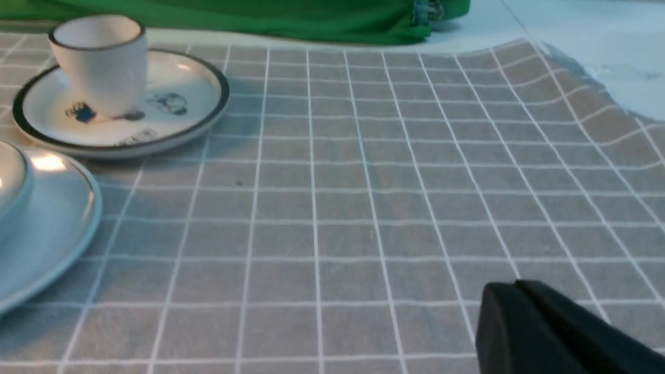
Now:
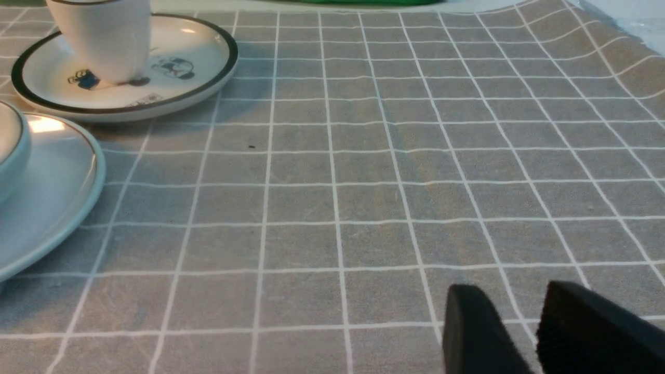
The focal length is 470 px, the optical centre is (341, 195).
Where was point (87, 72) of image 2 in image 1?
[84, 106]
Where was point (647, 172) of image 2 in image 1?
[599, 216]
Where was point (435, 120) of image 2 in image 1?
[411, 162]
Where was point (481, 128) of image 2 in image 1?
[452, 170]
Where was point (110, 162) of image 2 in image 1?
[106, 197]
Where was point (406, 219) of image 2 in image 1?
[379, 257]
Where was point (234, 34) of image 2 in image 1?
[225, 70]
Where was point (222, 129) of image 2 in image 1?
[211, 165]
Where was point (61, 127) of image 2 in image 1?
[61, 164]
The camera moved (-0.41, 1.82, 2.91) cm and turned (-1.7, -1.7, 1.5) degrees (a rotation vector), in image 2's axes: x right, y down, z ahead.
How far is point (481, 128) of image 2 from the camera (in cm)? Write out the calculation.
In image 1: (452, 170)
Lens distortion: small
With the camera's turn undone = (452, 170) rotated by (1.7, 1.7, -1.5) degrees = (466, 153)
Shift in y = 153 - 128 = 25 px
Pixels from centre = 153 - 195 = -42 px
Depth = (focal length * move down - pixels from centre * move ahead) / shift = (470 * 1.82 - (-42) * 2.91) / 25 = (855.4 - (-122.22)) / 25 = 977.62 / 25 = 39.1 cm
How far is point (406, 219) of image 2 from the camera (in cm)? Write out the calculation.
In image 1: (379, 257)
Lens distortion: small
With the camera's turn undone = (379, 257) rotated by (1.7, 1.7, -1.5) degrees = (394, 242)
Shift in y = 242 - 219 = 23 px
Pixels from centre = 242 - 195 = 47 px
Depth = (focal length * move down - pixels from centre * move ahead) / shift = (470 * 1.82 - 47 * 2.91) / 23 = (855.4 - 136.77) / 23 = 718.63 / 23 = 31.2 cm
